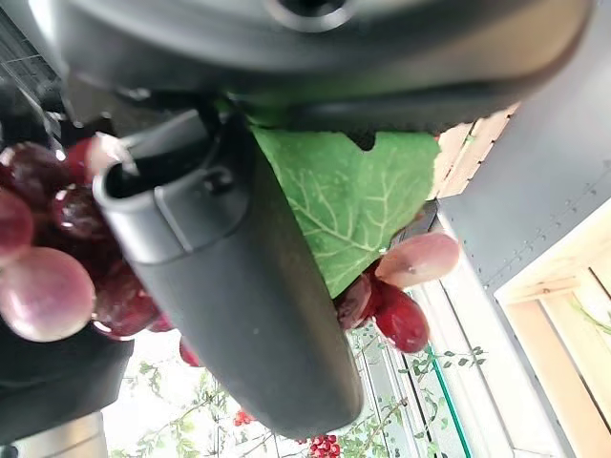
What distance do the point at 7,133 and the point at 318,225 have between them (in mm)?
142

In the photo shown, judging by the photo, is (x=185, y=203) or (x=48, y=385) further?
(x=48, y=385)

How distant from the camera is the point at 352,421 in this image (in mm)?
82

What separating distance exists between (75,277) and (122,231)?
4.4cm

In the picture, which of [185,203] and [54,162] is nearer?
[185,203]

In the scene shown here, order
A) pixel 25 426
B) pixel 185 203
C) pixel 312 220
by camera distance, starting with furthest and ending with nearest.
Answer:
pixel 25 426
pixel 312 220
pixel 185 203

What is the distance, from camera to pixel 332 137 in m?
0.06

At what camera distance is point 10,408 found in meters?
0.10

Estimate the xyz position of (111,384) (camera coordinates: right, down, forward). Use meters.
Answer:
(-0.081, 0.061, 0.120)

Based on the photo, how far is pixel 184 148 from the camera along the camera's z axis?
0.05 m

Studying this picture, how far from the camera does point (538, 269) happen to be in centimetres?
48.4

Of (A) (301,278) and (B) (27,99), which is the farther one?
(B) (27,99)

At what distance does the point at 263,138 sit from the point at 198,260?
0.095 ft

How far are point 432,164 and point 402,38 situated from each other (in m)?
0.04

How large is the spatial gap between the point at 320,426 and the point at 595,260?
0.62m

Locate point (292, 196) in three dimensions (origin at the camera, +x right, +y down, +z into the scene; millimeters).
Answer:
(-3, -10, 67)

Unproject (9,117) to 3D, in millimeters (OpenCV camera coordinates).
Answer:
(-125, -51, 120)

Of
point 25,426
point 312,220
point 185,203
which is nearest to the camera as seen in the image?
point 185,203

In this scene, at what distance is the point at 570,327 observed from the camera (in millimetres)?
515

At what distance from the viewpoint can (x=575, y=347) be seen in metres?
0.50

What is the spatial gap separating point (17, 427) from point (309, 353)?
0.396 feet

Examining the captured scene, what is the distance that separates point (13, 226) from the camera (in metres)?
0.07

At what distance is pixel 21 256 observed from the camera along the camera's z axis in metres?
0.07
